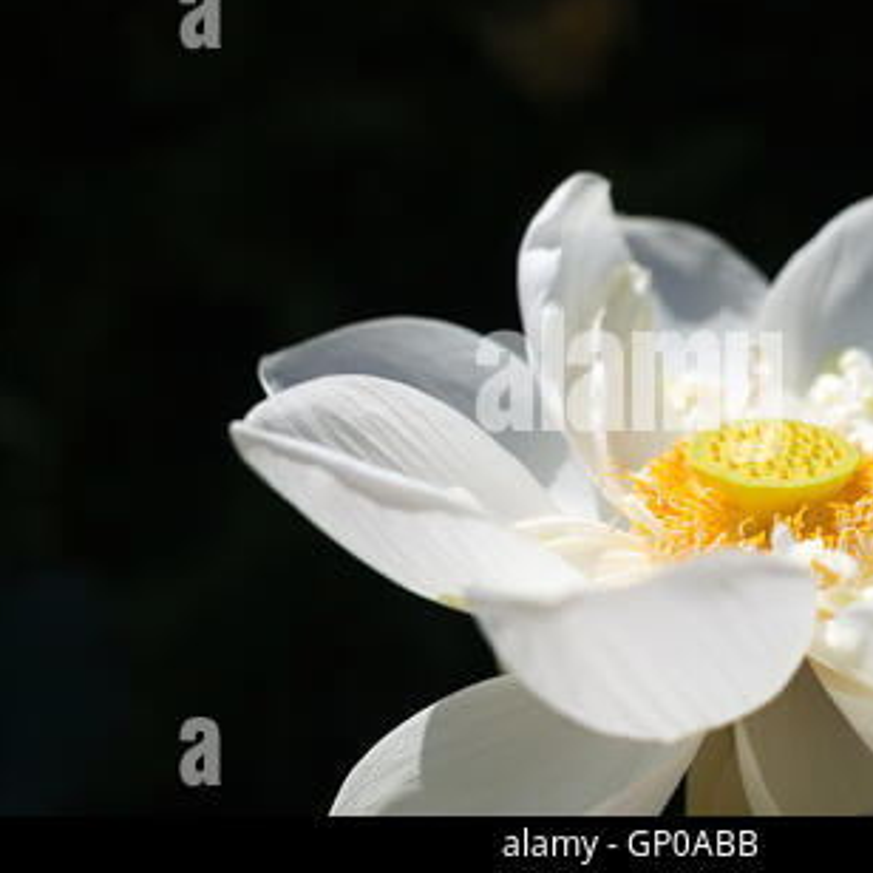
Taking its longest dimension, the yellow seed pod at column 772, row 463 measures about 2.9 cm.
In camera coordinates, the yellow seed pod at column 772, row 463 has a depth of 45.0 cm.
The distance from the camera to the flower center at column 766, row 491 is 44.4 cm.
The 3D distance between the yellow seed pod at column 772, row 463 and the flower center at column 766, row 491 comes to 0.8 cm.
